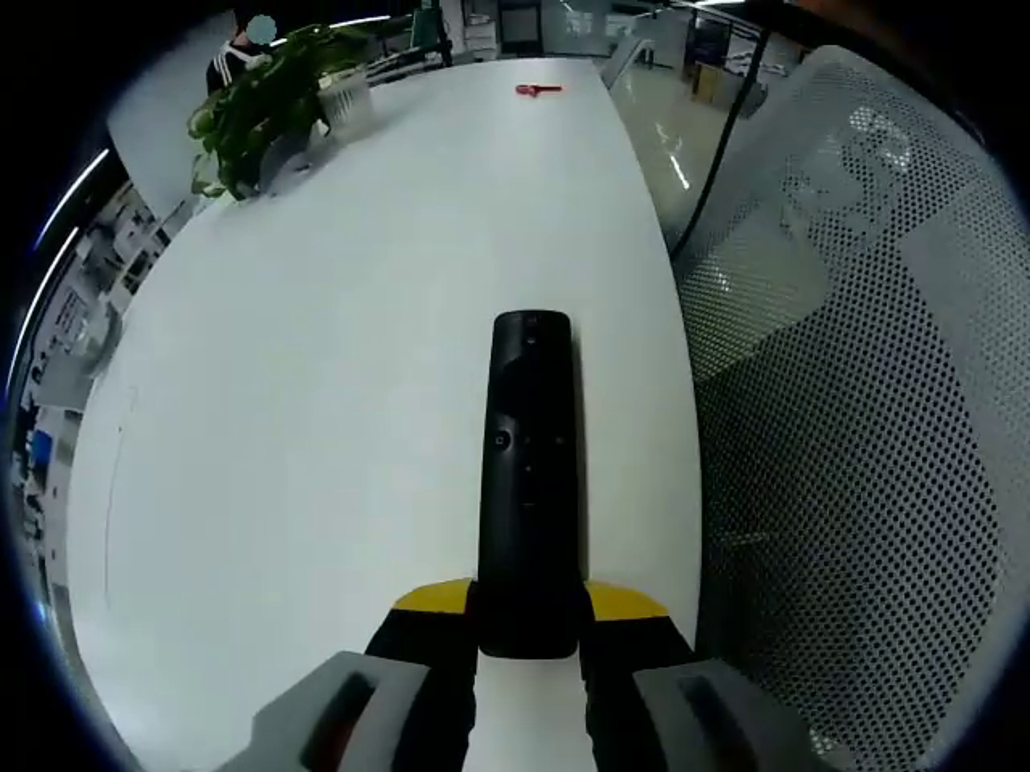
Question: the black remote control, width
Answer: For the black remote control, the width is 3.5 cm.

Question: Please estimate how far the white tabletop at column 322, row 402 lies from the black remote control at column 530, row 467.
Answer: In the real scene, the white tabletop and the black remote control are separated by 13.2 cm, point to point.

